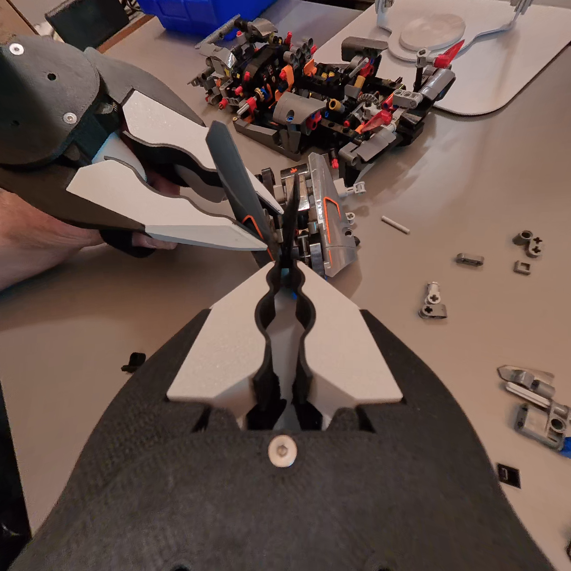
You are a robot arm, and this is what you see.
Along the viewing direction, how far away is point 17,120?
About 4.5in.

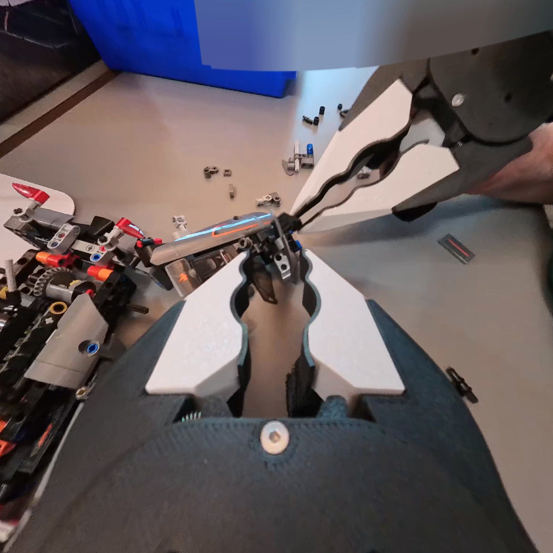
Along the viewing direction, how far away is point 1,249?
About 7.6in.

